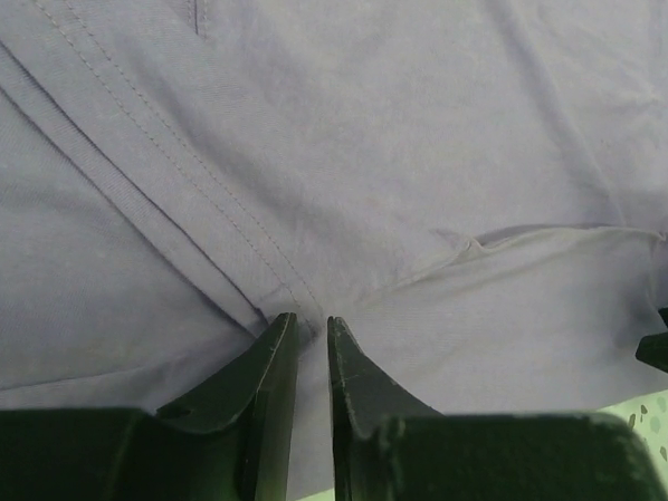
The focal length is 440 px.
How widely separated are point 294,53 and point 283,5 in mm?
18

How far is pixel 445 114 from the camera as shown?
0.683 feet

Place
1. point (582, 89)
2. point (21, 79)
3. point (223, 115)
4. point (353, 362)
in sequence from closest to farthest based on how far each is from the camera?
point (353, 362)
point (21, 79)
point (223, 115)
point (582, 89)

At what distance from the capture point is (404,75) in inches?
7.70

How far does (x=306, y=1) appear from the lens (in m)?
0.171

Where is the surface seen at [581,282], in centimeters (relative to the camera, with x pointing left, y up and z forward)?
(-15.4, -2.0, 26.8)

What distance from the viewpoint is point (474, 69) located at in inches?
8.66

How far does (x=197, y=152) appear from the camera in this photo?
0.145 metres

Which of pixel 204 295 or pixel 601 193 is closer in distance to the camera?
pixel 204 295

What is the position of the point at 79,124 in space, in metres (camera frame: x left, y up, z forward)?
(0.075, 0.037, 0.128)

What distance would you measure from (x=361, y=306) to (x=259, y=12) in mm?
120

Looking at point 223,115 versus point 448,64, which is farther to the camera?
point 448,64

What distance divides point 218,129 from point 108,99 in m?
0.034

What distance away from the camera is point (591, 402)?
10.44 inches

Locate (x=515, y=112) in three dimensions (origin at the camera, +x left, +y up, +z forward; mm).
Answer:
(-99, 76, 237)

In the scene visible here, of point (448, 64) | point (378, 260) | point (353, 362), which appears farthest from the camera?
point (448, 64)

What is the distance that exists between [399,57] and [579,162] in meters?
0.150

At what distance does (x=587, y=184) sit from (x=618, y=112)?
7.5 centimetres

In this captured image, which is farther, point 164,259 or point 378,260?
point 378,260

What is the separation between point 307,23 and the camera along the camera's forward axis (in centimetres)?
17.2

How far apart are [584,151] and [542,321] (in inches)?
4.44

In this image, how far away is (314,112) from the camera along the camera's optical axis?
0.173m

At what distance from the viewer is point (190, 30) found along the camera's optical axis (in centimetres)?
14.5
